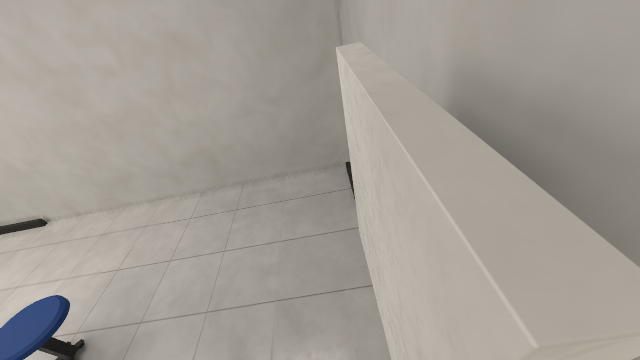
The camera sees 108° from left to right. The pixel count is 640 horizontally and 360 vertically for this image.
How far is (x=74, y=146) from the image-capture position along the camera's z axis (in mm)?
2788

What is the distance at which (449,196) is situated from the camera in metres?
0.147

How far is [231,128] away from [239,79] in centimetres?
58.8

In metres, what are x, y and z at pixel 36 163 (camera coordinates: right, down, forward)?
(-3.483, -0.203, 2.891)

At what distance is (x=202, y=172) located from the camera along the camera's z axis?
3145 mm

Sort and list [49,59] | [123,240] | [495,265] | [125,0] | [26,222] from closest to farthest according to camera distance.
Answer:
1. [495,265]
2. [125,0]
3. [49,59]
4. [123,240]
5. [26,222]

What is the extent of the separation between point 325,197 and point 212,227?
1.373m

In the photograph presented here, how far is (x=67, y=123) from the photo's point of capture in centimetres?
261.3

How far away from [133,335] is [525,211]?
109.31 inches

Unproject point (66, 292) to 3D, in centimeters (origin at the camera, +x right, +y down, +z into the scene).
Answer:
(-261.4, 116.0, 242.7)

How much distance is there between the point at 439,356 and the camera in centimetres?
20.3

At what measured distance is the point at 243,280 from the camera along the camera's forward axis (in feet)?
7.070

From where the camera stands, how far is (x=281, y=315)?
73.10 inches

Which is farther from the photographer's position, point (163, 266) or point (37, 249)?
point (37, 249)

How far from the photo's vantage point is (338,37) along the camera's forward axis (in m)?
2.279

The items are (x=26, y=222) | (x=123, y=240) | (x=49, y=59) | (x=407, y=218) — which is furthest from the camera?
(x=26, y=222)

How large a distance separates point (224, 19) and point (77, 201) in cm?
330.1

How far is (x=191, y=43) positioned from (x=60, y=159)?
7.593ft

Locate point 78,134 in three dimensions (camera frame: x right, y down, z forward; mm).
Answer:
(-2771, -522, 2700)

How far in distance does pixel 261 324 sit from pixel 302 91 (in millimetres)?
2237

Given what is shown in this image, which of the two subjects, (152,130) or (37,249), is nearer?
(152,130)

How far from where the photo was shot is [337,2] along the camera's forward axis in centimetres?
210.9

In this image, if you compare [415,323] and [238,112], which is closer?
[415,323]
